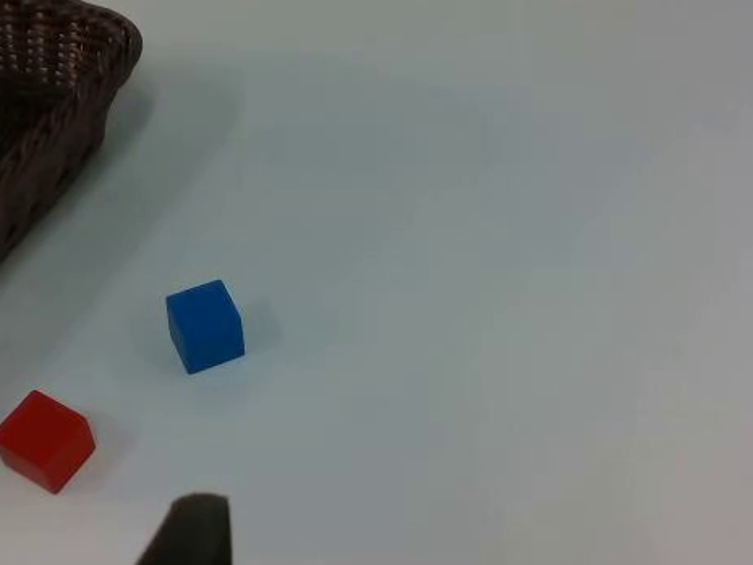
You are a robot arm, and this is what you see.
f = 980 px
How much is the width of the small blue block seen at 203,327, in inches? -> I'd say 1.4 inches.
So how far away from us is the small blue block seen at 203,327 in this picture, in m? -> 0.455 meters or so.
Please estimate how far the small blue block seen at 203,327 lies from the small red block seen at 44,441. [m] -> Estimated: 0.087 meters.
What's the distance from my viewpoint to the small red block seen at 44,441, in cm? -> About 42.2 centimeters from the camera.
